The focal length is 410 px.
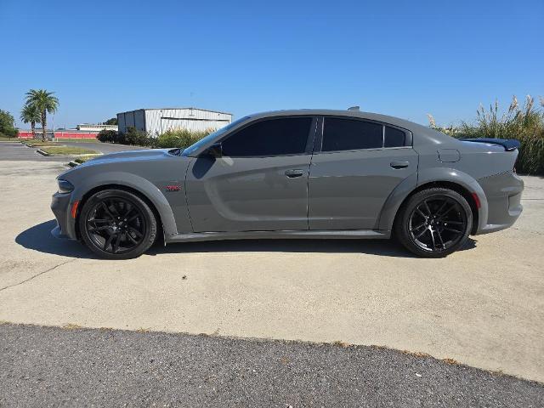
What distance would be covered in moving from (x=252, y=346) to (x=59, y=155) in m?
23.0

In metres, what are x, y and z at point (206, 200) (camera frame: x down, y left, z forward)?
(-0.04, 0.67, 4.14)

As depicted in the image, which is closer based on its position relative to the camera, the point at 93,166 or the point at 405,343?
the point at 405,343

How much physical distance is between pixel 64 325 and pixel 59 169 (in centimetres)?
1214

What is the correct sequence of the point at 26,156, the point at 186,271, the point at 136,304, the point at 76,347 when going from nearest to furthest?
the point at 76,347, the point at 136,304, the point at 186,271, the point at 26,156

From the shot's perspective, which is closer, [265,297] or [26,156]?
[265,297]

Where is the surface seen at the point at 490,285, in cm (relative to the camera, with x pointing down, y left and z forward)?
(71, -192, 359)

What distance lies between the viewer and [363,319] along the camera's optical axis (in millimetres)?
2969

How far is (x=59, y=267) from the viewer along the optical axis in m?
4.01

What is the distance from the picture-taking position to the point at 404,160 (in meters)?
4.19

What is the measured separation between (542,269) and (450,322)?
1679 millimetres

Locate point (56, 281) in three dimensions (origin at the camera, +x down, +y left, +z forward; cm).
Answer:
(70, 193, 364)

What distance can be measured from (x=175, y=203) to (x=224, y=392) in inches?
91.7

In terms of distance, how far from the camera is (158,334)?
2760mm

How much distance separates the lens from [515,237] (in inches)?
199

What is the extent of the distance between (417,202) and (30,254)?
417cm

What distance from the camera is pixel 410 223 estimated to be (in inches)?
167

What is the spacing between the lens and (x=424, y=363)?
7.98ft

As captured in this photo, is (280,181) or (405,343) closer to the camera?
(405,343)

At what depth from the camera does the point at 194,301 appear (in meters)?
3.26

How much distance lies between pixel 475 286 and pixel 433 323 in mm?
898

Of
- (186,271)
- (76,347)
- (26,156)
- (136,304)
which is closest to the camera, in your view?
(76,347)

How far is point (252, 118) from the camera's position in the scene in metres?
4.31
